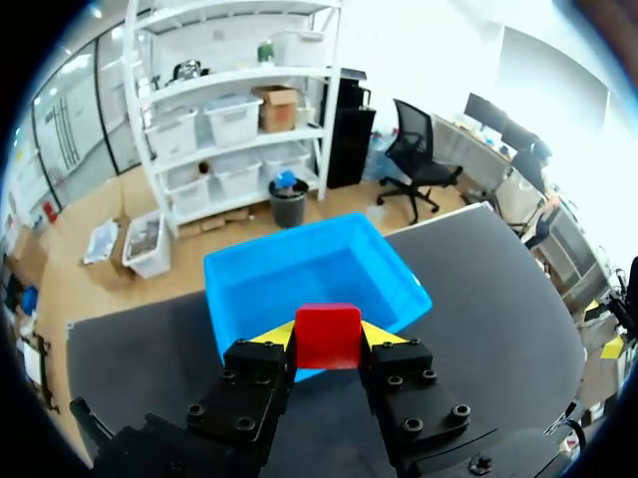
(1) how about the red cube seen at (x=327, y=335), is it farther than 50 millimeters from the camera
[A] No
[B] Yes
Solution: [B] Yes
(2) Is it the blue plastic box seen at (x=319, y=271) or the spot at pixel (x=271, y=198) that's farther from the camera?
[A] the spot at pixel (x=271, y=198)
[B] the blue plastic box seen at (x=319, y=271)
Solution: [A] the spot at pixel (x=271, y=198)
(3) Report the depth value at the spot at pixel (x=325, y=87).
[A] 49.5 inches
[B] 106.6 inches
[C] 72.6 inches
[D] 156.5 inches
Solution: [A] 49.5 inches
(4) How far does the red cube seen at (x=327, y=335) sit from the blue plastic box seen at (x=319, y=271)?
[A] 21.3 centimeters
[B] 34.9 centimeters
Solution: [A] 21.3 centimeters
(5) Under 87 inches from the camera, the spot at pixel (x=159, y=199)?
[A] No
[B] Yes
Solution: [B] Yes
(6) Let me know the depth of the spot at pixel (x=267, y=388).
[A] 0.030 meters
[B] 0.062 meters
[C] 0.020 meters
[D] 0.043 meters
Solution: [B] 0.062 meters
